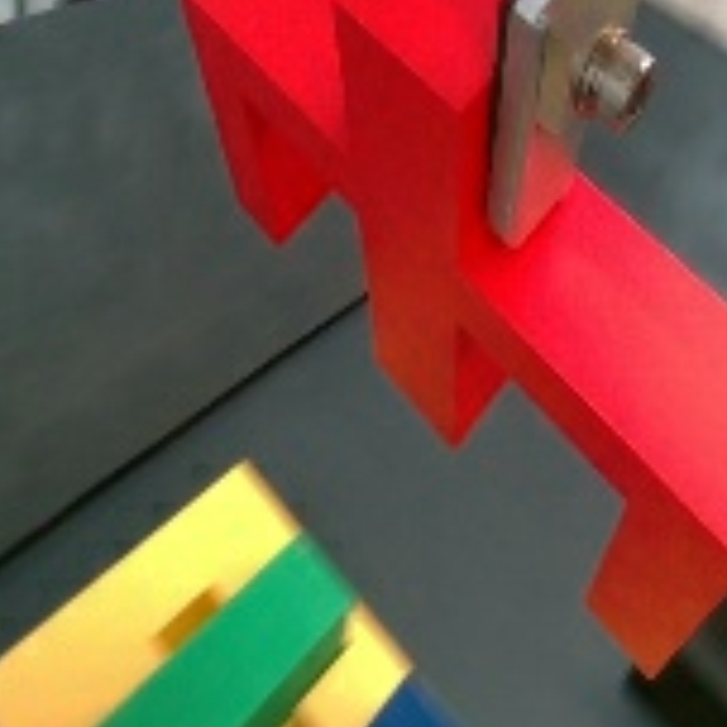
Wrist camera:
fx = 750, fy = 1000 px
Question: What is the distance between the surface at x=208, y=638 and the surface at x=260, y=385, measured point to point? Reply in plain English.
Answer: Straight-line distance, the surface at x=208, y=638 to the surface at x=260, y=385: 214 millimetres.

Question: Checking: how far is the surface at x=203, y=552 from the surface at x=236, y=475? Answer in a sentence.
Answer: Measured in 3D, the distance from the surface at x=203, y=552 to the surface at x=236, y=475 is 40 millimetres.

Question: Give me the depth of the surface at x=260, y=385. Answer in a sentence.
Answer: The camera is separated from the surface at x=260, y=385 by 527 millimetres.

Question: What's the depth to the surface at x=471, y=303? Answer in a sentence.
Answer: The camera depth at the surface at x=471, y=303 is 146 millimetres.

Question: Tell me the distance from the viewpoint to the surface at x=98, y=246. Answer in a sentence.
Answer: The camera depth at the surface at x=98, y=246 is 454 millimetres.

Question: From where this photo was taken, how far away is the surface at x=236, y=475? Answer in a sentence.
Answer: In camera coordinates, the surface at x=236, y=475 has a depth of 412 millimetres.

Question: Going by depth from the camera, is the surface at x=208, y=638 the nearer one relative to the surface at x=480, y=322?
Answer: No

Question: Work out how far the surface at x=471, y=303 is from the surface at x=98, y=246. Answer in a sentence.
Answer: The direct distance between the surface at x=471, y=303 and the surface at x=98, y=246 works out to 359 millimetres.

